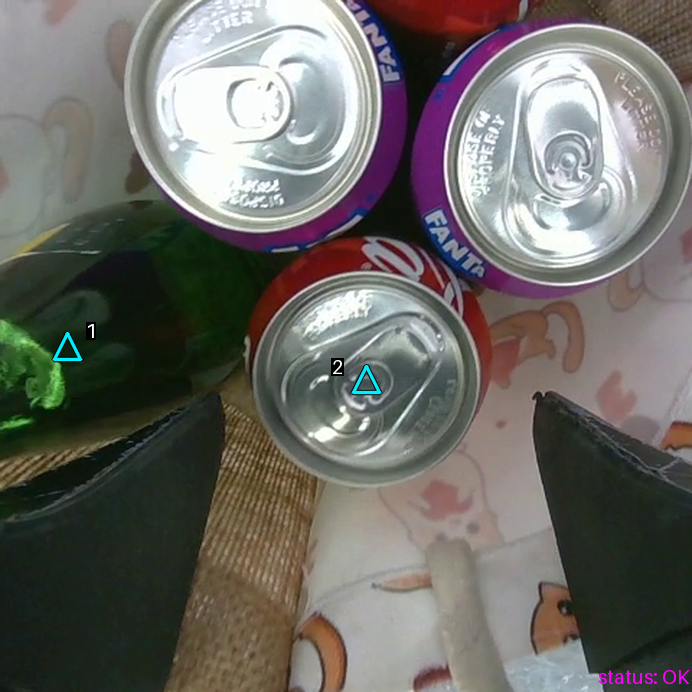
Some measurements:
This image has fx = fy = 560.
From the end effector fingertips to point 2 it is 2 centimeters.
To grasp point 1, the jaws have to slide left.
